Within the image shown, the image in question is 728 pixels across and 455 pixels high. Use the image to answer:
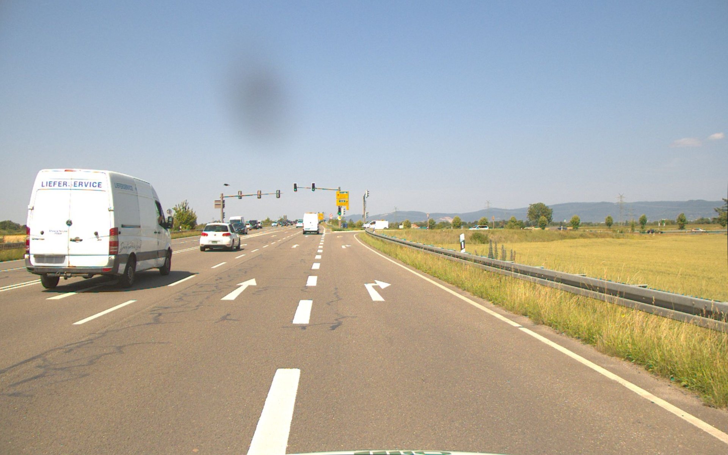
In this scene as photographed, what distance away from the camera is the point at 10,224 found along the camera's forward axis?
1247cm

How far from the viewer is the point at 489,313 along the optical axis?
10977mm

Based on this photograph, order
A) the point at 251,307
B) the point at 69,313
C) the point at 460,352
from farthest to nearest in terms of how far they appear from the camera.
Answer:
the point at 251,307 → the point at 69,313 → the point at 460,352

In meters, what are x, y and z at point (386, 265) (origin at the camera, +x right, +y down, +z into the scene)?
(0.63, 1.52, 23.25)

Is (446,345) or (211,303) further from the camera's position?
(211,303)

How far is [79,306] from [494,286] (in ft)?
27.2

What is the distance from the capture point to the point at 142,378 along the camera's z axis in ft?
20.3

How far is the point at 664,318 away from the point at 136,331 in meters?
7.04

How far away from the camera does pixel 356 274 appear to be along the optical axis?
19216 mm

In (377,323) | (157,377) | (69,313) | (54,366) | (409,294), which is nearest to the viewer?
(157,377)

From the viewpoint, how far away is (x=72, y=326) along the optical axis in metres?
9.17

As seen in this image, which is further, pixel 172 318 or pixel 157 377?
pixel 172 318

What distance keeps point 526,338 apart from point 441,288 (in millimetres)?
6782

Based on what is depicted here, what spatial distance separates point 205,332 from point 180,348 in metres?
1.12

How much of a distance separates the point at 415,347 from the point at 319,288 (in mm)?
7197

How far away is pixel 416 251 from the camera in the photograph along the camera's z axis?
2636 centimetres

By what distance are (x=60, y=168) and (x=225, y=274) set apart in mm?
6965

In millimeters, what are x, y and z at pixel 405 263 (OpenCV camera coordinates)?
(1425, 1529, 24548)

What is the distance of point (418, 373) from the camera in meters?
6.46

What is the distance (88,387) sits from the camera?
578 cm

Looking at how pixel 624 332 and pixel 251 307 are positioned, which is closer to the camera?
pixel 624 332

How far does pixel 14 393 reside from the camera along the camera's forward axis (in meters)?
5.55

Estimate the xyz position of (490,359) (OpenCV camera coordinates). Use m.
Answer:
(1.40, 1.51, 7.12)
